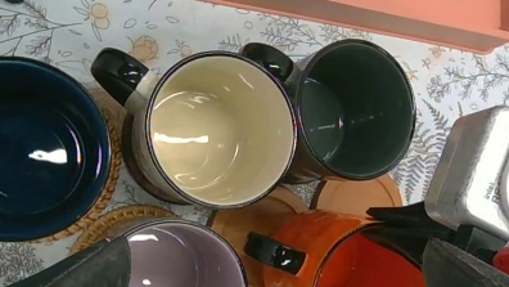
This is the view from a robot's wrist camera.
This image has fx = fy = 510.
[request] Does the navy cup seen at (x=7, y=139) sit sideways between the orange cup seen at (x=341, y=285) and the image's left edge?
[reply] yes
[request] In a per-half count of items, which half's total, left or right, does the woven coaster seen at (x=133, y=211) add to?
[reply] left
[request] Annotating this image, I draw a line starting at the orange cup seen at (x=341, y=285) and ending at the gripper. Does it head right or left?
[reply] left
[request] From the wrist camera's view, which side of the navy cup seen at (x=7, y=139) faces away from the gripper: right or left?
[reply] left
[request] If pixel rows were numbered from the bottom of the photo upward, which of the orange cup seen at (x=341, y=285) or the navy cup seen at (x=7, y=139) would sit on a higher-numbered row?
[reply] the navy cup
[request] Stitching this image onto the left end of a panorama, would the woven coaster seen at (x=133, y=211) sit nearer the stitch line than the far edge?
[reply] no
